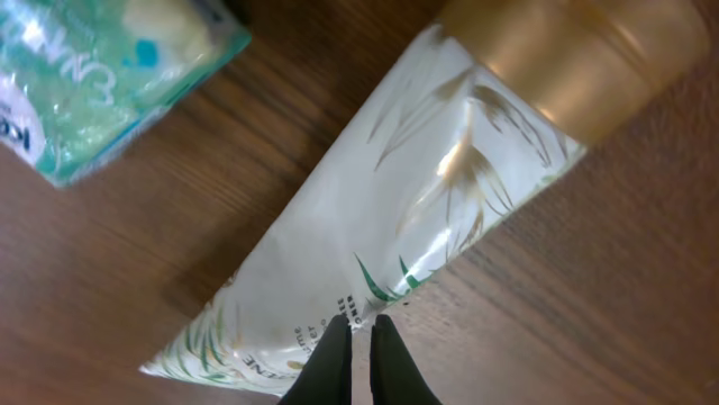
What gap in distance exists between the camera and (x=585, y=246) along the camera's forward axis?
13.9cm

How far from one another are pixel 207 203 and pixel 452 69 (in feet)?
0.354

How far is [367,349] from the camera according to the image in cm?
17.7

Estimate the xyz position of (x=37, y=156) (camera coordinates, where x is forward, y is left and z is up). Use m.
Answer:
(0.106, 0.093, 0.013)

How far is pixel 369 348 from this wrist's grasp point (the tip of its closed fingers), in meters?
0.090

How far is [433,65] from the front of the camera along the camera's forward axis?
8.0 centimetres

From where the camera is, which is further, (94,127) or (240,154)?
(240,154)

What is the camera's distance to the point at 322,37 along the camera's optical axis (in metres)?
0.111

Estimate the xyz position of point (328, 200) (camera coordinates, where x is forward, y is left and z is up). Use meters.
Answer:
(0.101, 0.008, 0.000)

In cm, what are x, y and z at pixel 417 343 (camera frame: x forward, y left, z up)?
(17.3, -2.9, -6.8)

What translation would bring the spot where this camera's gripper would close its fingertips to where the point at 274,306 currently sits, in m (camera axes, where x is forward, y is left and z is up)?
(0.022, 0.026, 0.001)

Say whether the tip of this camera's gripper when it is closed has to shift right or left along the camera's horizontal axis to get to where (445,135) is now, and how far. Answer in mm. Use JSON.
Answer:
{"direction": "right", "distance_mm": 19}

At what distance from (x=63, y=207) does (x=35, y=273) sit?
0.050 metres

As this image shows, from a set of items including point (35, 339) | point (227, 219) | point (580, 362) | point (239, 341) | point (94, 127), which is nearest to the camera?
point (94, 127)

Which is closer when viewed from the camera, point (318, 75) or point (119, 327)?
point (318, 75)

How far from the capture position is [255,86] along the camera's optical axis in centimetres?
12.0

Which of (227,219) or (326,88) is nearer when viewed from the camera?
(326,88)

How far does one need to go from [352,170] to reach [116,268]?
0.136 metres

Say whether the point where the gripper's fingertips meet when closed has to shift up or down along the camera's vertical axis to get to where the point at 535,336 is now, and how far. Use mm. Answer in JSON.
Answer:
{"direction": "down", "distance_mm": 26}

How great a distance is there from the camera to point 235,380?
5.28 inches

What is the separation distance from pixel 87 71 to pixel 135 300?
0.406 ft

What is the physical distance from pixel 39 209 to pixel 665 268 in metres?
0.257

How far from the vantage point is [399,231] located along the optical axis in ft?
0.295

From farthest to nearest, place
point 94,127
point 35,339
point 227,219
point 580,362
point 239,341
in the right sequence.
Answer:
point 35,339
point 580,362
point 227,219
point 239,341
point 94,127

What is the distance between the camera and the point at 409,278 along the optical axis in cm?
9.4

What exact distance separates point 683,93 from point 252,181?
0.470 ft

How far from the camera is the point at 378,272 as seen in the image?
9.6cm
